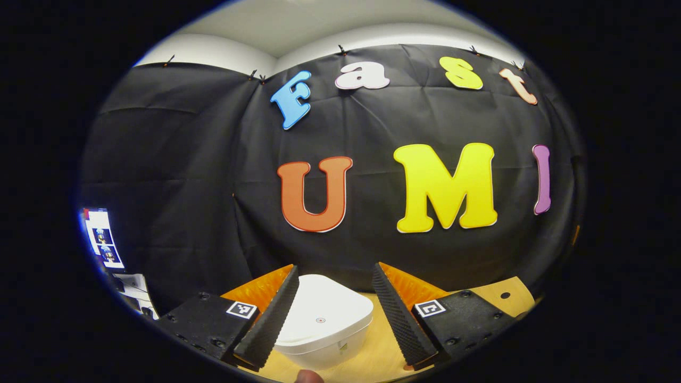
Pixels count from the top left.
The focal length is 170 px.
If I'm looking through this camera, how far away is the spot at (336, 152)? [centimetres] about 58.2 centimetres
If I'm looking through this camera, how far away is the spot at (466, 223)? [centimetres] about 41.2 centimetres
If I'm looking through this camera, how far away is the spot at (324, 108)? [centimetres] about 59.8 centimetres
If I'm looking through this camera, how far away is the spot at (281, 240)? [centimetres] about 64.7 centimetres
